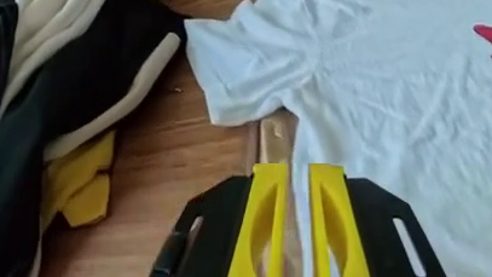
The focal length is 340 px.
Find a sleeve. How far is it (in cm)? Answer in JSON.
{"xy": [249, 64], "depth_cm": 41.4}
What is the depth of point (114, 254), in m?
0.303
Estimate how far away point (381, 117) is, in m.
0.344
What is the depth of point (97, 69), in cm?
37.1
